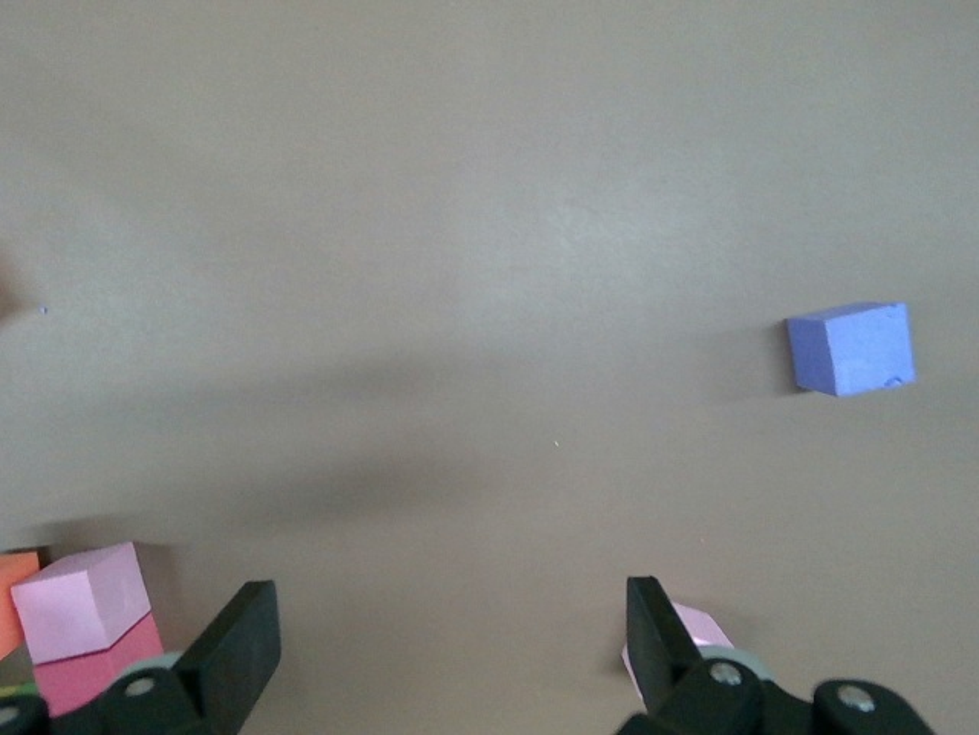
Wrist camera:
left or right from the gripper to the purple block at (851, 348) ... Right
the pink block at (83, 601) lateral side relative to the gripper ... Left
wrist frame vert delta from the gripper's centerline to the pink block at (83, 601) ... Down: 146 millimeters
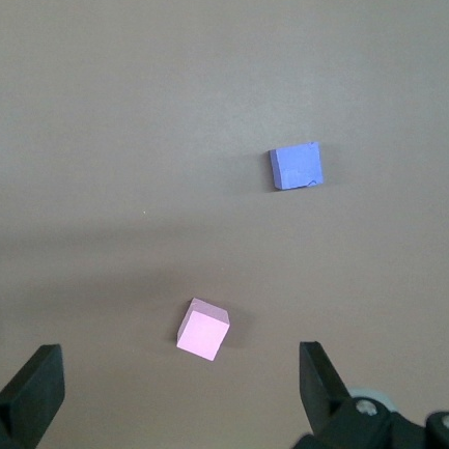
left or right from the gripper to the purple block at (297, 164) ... Right
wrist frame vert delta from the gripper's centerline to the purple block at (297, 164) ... Up: 65 millimeters
